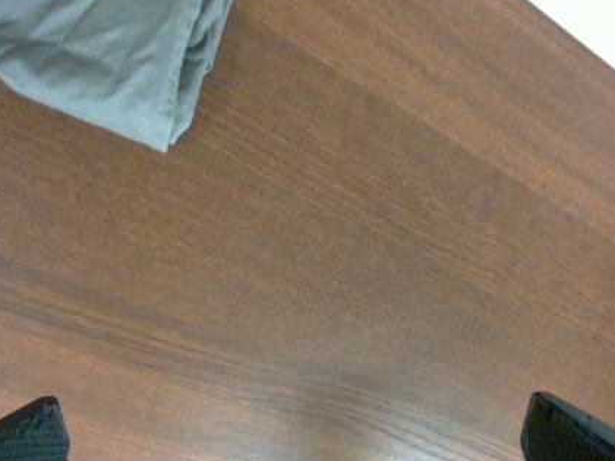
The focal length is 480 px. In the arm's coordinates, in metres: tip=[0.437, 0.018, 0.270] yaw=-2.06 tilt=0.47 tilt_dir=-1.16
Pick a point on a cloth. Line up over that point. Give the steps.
Cloth: pixel (103, 51)
Going straight down, the gripper lands at: (185, 262)
Error right in the picture ~ -0.054 m
Error up in the picture ~ 0.141 m
Picture right, in the arm's axes = (cos(yaw), sin(yaw)) = (cos(-2.06), sin(-2.06)) = (-0.470, -0.883)
Picture up, in the arm's axes = (-sin(yaw), cos(yaw)) = (0.883, -0.470)
Move = error right * picture right + error up * picture up = -0.054 * (-0.470, -0.883) + 0.141 * (0.883, -0.470) = (0.150, -0.019) m
Target = tip + move = (0.437, 0.018) + (0.150, -0.019) = (0.587, -0.001) m
Distance to move = sqrt(0.150**2 + (-0.019)**2) = 0.151 m
Lined up to begin with (within 0.02 m)? 0.151 >= 0.02, so no
